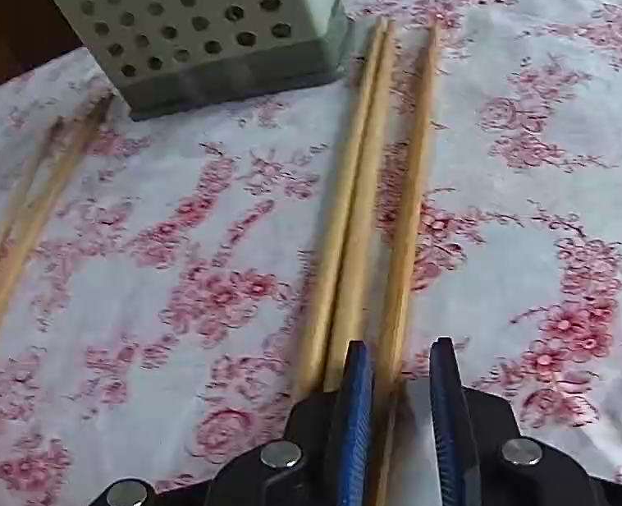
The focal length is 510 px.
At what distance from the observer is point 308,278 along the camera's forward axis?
16.5cm

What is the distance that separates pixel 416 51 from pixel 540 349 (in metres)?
0.16

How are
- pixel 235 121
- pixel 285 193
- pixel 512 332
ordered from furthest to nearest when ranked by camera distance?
1. pixel 235 121
2. pixel 285 193
3. pixel 512 332

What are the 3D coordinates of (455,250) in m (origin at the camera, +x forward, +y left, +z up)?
(0.150, -0.044, 0.001)

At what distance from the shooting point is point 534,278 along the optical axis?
0.14 m

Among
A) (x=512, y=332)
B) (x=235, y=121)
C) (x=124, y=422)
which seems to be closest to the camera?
(x=512, y=332)

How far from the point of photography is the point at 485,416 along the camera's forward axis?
87 millimetres

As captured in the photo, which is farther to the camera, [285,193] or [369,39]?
[369,39]

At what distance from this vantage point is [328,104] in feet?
0.71

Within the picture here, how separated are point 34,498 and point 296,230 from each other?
0.14 meters

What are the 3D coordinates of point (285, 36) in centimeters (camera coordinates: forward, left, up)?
(21.5, 1.4, 9.7)

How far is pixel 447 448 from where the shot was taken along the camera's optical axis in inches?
3.18

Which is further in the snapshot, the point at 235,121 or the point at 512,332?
the point at 235,121

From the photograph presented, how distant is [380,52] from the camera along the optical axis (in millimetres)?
222

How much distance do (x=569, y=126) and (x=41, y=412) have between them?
0.751 ft

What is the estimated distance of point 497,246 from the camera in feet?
0.48

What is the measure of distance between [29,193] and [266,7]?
7.14 inches

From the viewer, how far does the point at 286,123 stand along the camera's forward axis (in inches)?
8.63

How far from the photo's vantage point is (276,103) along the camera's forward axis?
0.23 m

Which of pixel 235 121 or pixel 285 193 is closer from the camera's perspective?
pixel 285 193

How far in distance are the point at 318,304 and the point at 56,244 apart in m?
0.15

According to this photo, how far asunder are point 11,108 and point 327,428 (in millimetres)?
433

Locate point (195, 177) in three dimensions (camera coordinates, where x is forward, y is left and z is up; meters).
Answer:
(0.219, 0.051, 0.033)
